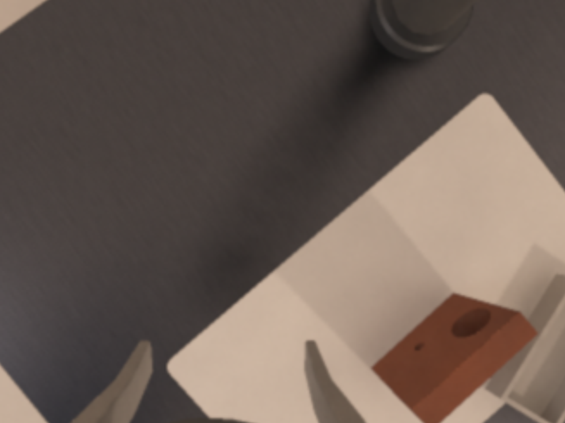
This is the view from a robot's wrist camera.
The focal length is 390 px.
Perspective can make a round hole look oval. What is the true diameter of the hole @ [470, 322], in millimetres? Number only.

34

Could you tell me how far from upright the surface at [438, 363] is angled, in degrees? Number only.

0

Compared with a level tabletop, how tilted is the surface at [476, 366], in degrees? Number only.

1

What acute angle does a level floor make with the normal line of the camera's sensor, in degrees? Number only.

82

